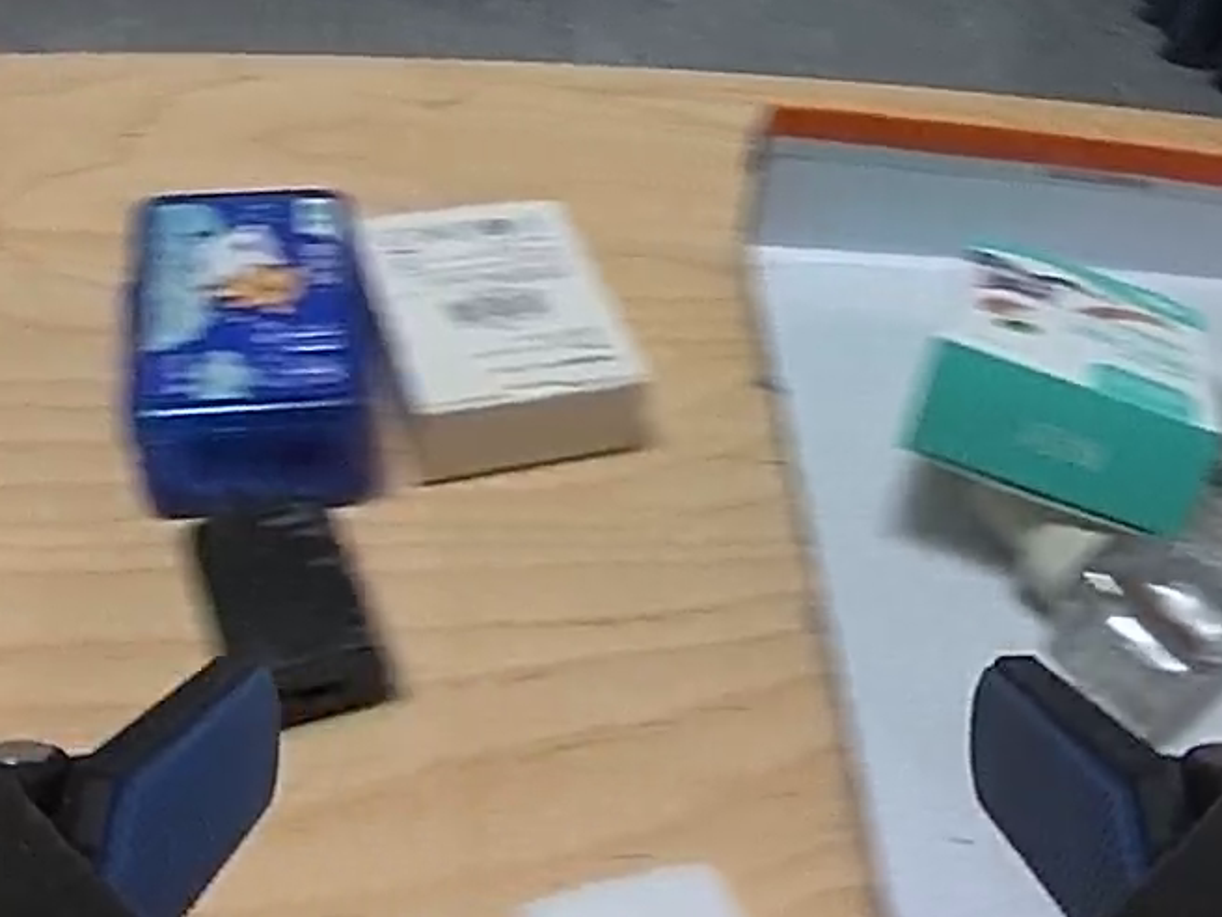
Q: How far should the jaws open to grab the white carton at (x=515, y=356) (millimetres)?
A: Best guess: 60 mm.
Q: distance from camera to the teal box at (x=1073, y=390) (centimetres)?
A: Maybe 29.9 cm.
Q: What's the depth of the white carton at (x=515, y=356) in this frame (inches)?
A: About 13.3 in from the camera.
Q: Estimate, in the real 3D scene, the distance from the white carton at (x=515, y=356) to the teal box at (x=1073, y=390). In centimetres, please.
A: About 13.3 cm apart.
